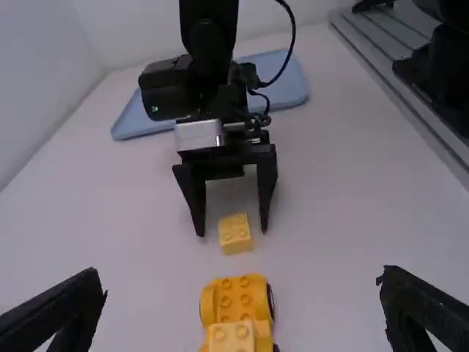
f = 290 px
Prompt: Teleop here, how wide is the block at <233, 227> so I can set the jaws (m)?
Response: Approximately 0.031 m.

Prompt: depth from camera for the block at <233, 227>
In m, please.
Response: It's 0.297 m away.

